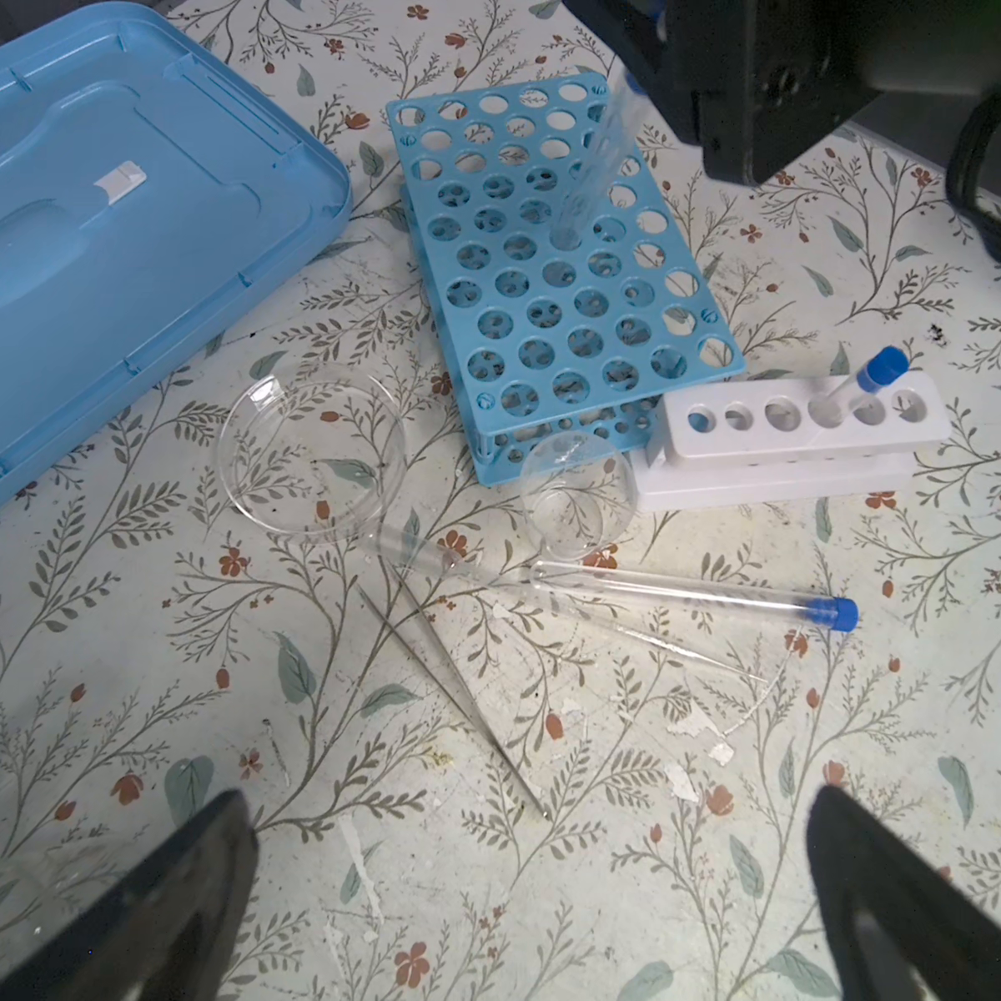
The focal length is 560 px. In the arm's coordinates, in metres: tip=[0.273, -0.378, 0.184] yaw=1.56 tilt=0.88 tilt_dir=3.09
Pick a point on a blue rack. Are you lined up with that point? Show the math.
Blue rack: pixel (559, 259)
Going straight down, the gripper lands at: (504, 789)
Offset right in the image ≈ 0.024 m
Offset up in the image ≈ 0.221 m
Image right, in the arm's axes = (cos(yaw), sin(yaw)) = (cos(1.56), sin(1.56)) = (0.011, 1.000)
Image up, in the arm's axes = (-sin(yaw), cos(yaw)) = (-1.000, 0.011)
Move = offset right · image right + offset up · image up = 0.024 · (0.011, 1.000) + 0.221 · (-1.000, 0.011) = (-0.221, 0.026) m
New position = tip + move = (0.273, -0.378) + (-0.221, 0.026) = (0.052, -0.352) m
Distance to move = √((-0.221)² + 0.026²) = 0.223 m
Lined up (within 0.02 m)? 0.223 ≥ 0.02, so no
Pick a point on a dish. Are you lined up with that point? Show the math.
Dish: pixel (311, 464)
Going straight down, the gripper lands at: (504, 789)
Offset right in the image ≈ -0.103 m
Offset up in the image ≈ 0.145 m
Image right, in the arm's axes = (cos(yaw), sin(yaw)) = (cos(1.56), sin(1.56)) = (0.011, 1.000)
Image up, in the arm's axes = (-sin(yaw), cos(yaw)) = (-1.000, 0.011)
Move = offset right · image right + offset up · image up = -0.103 · (0.011, 1.000) + 0.145 · (-1.000, 0.011) = (-0.146, -0.101) m
New position = tip + move = (0.273, -0.378) + (-0.146, -0.101) = (0.127, -0.479) m
Distance to move = √((-0.146)² + (-0.101)²) = 0.178 m
Lined up (within 0.02 m)? 0.178 ≥ 0.02, so no
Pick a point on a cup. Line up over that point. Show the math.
Cup: pixel (578, 495)
Going straight down, the gripper lands at: (504, 789)
Offset right in the image ≈ 0.039 m
Offset up in the image ≈ 0.132 m
Image right, in the arm's axes = (cos(yaw), sin(yaw)) = (cos(1.56), sin(1.56)) = (0.011, 1.000)
Image up, in the arm's axes = (-sin(yaw), cos(yaw)) = (-1.000, 0.011)
Move = offset right · image right + offset up · image up = 0.039 · (0.011, 1.000) + 0.132 · (-1.000, 0.011) = (-0.132, 0.040) m
New position = tip + move = (0.273, -0.378) + (-0.132, 0.040) = (0.141, -0.338) m
Distance to move = √((-0.132)² + 0.040²) = 0.138 m
Lined up to begin with (within 0.02 m)? 0.138 ≥ 0.02, so no
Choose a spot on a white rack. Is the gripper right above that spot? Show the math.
White rack: pixel (792, 428)
Going straight down, the gripper lands at: (504, 789)
Offset right in the image ≈ 0.136 m
Offset up in the image ≈ 0.146 m
Image right, in the arm's axes = (cos(yaw), sin(yaw)) = (cos(1.56), sin(1.56)) = (0.011, 1.000)
Image up, in the arm's axes = (-sin(yaw), cos(yaw)) = (-1.000, 0.011)
Move = offset right · image right + offset up · image up = 0.136 · (0.011, 1.000) + 0.146 · (-1.000, 0.011) = (-0.145, 0.138) m
New position = tip + move = (0.273, -0.378) + (-0.145, 0.138) = (0.128, -0.240) m
Distance to move = √((-0.145)² + 0.138²) = 0.200 m
Lined up (within 0.02 m)? 0.200 ≥ 0.02, so no
